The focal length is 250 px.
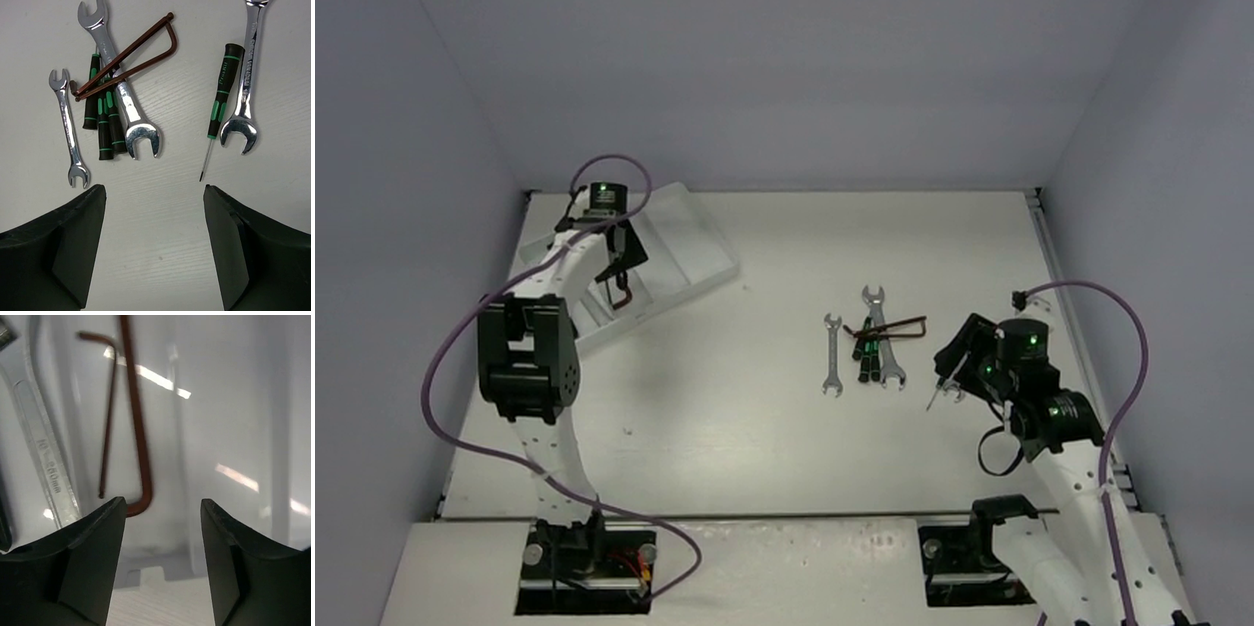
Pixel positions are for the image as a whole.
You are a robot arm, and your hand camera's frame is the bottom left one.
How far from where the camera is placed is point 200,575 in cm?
23.0

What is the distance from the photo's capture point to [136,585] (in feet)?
0.762

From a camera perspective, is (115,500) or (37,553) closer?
(37,553)

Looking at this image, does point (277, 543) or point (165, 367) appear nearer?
point (277, 543)

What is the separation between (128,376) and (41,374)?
0.064 metres

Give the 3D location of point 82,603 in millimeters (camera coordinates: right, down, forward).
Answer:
(-24, 43, 83)

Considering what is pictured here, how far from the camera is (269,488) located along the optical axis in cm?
20.8

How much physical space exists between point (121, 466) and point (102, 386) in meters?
0.063

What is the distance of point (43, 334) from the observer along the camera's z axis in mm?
188

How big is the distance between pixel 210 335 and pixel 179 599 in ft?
0.750

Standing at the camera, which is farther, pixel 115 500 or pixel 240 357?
pixel 240 357

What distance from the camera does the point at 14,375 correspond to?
7.60 inches

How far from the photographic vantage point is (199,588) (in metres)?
0.233

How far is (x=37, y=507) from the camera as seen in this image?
21.4 cm

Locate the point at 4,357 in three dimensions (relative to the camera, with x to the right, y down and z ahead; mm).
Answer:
(-109, -81, 190)

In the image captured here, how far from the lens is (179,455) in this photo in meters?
0.204

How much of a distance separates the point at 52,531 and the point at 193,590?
0.455 ft
